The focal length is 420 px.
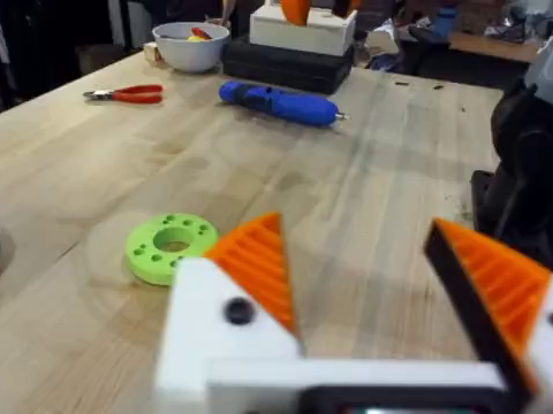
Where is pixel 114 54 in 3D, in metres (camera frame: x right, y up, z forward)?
(-0.932, 0.879, 2.382)

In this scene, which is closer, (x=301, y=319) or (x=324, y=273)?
(x=301, y=319)

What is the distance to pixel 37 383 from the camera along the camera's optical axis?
0.291m

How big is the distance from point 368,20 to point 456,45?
38.7cm

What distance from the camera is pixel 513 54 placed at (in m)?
1.568

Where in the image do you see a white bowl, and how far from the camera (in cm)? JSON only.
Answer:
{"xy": [188, 46], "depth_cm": 78.6}

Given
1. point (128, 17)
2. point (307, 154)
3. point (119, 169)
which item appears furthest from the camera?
point (128, 17)

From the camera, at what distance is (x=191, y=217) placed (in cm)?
42.5

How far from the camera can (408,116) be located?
0.732m

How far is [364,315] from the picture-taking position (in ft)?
1.205

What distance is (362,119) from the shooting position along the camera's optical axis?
71.1 cm

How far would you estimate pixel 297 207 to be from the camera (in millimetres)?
490

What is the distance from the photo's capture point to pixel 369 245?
44.5cm

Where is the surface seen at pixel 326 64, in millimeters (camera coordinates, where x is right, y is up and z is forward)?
(89, 255, 761)

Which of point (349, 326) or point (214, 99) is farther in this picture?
point (214, 99)

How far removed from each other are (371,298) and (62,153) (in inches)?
17.38

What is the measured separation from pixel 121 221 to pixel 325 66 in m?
0.486

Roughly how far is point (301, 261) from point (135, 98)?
46.1cm
